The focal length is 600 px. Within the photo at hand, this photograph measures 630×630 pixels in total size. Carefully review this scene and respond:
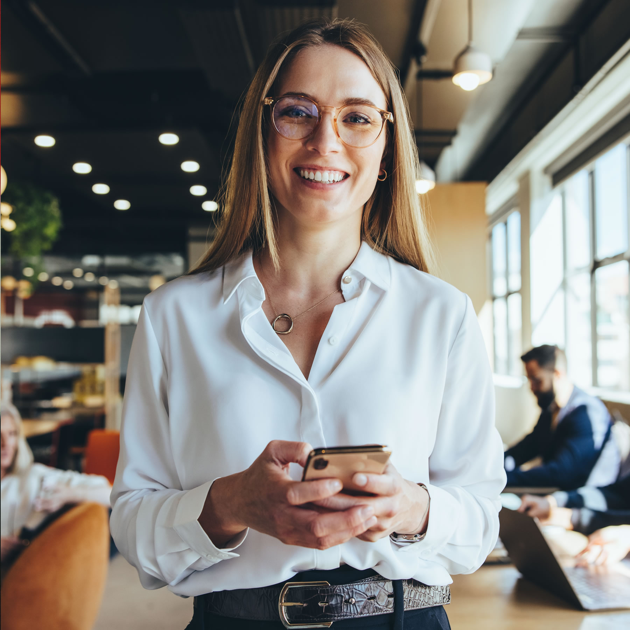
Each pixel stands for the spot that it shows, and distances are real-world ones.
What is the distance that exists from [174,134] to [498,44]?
302 cm

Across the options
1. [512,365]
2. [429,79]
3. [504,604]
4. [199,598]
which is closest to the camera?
[199,598]

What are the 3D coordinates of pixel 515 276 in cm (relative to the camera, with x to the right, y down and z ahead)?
(302, -58, 912)

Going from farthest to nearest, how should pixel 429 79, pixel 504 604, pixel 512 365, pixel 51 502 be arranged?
1. pixel 512 365
2. pixel 429 79
3. pixel 51 502
4. pixel 504 604

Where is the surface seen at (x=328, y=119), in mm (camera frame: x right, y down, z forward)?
(23, -326, 1006)

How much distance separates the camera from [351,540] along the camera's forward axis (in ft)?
3.02

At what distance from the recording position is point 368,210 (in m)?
1.23

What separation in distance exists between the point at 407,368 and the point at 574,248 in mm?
6811

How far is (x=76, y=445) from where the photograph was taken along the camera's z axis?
7.36m

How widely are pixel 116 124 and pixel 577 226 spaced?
522 centimetres

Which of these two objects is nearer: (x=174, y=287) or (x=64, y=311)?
(x=174, y=287)

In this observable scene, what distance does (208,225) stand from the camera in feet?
34.3

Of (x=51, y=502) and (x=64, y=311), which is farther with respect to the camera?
(x=64, y=311)

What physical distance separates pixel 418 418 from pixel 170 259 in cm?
1055

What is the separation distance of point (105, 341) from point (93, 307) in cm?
316

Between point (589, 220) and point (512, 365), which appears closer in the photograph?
point (589, 220)

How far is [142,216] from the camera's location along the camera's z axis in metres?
10.1

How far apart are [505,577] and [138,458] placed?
1395 mm

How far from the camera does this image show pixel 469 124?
758 cm

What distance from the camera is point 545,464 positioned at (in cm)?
333

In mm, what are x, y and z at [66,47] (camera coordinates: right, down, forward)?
(-1887, -2033, 4582)

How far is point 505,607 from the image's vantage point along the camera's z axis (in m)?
1.71

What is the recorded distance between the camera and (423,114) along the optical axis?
6.29m
